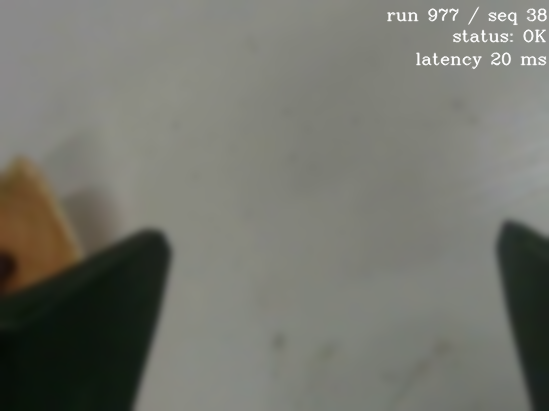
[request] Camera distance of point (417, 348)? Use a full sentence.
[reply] Looking through the camera, point (417, 348) is about 30.6 cm away.
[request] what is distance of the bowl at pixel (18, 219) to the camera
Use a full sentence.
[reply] The distance between the lens and the bowl at pixel (18, 219) is 42.4 cm.
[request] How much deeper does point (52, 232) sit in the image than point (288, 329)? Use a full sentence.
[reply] Seen from the camera, point (52, 232) lies further off than point (288, 329) by about 5.7 cm.
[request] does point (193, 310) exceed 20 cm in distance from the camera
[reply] yes
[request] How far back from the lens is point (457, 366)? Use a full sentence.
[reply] The camera sees point (457, 366) at a depth of 29.4 cm.
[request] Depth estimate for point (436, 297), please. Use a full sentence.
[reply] The camera sees point (436, 297) at a depth of 30.3 cm.
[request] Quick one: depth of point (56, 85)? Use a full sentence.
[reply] Point (56, 85) lies at roughly 46.5 cm from the camera.
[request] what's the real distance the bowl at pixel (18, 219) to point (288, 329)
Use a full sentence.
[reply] The bowl at pixel (18, 219) and point (288, 329) sit about 21.0 cm from each other.
